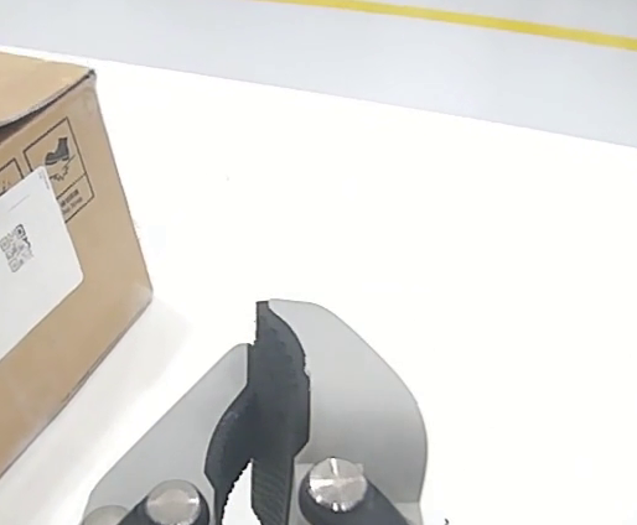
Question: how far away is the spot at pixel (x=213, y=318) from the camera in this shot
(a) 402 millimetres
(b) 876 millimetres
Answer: a

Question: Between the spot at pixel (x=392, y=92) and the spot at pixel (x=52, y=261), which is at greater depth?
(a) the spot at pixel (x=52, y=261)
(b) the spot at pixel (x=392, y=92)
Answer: b

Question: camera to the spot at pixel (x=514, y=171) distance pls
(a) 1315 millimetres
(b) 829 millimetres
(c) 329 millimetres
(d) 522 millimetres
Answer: d

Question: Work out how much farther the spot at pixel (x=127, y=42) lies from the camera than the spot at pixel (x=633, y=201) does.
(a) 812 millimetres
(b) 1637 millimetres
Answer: b

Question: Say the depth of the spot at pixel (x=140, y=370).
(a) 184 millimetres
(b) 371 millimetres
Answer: b

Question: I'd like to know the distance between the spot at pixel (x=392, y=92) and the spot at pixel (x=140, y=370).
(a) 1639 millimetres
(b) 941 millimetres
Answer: a

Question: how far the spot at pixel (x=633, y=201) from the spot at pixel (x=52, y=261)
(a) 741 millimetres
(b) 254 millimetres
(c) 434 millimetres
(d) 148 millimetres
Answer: c

